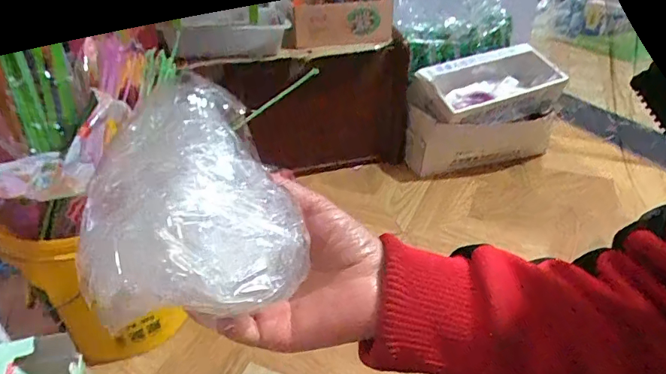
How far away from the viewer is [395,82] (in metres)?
1.188

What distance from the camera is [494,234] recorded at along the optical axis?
95.5cm

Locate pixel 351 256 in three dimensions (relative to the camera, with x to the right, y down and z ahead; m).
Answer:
(0.011, 0.042, 0.269)

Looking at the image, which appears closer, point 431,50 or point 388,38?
point 388,38

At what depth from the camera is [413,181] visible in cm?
113.2

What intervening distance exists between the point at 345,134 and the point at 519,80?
1.598 ft

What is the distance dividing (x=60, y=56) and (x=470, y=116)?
82.6cm

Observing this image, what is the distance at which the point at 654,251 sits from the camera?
0.923ft

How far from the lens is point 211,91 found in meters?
0.277

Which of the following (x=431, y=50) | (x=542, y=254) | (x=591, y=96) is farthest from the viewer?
(x=591, y=96)

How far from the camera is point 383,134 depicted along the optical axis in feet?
4.315

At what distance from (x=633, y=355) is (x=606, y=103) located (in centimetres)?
143.0

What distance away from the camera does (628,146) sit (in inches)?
47.73

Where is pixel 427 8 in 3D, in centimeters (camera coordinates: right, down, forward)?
(23.3, -44.1, 110.8)

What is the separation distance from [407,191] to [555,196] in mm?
339

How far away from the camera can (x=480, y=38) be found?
116.7 cm

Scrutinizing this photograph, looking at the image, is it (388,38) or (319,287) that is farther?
(388,38)

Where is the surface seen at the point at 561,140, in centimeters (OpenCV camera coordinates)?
(64.2, -13.2, 125.7)

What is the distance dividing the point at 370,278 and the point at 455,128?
845 millimetres

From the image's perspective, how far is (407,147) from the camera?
3.810 feet

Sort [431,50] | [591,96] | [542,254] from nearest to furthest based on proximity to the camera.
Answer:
[542,254] → [431,50] → [591,96]

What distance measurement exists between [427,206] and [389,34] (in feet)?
1.347

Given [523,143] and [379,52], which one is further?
[523,143]
